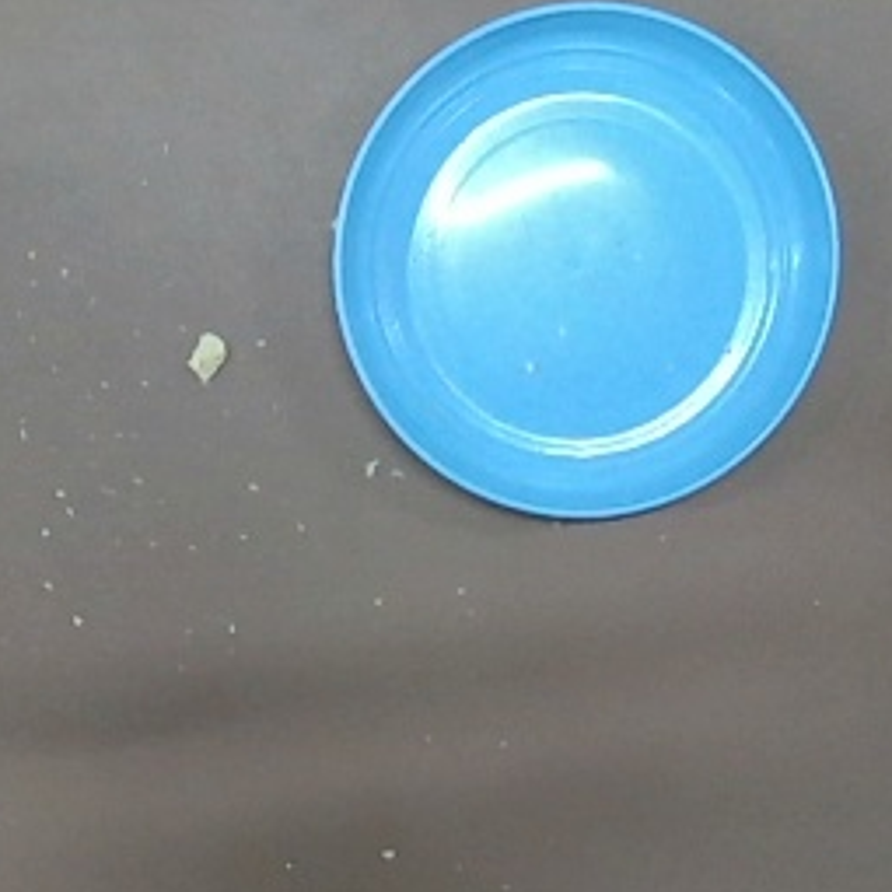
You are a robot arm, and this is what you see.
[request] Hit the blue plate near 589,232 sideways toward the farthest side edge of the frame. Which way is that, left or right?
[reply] left
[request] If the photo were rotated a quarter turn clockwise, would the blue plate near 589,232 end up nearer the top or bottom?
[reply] bottom
